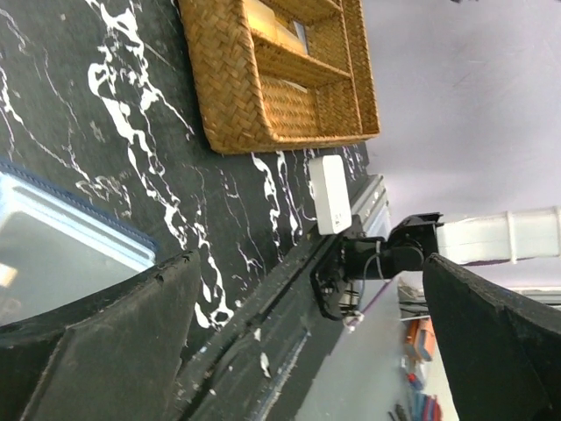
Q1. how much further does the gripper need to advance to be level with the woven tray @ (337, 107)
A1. 0.366 m

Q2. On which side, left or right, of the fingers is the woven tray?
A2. Right

